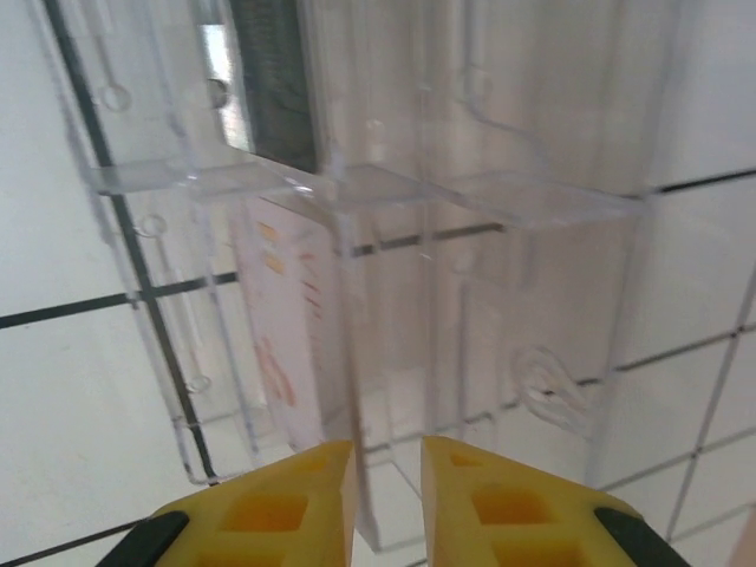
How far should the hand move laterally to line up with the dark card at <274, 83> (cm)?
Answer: 2.0 centimetres left
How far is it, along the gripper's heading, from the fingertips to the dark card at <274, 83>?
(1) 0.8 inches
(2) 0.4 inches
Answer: (1)
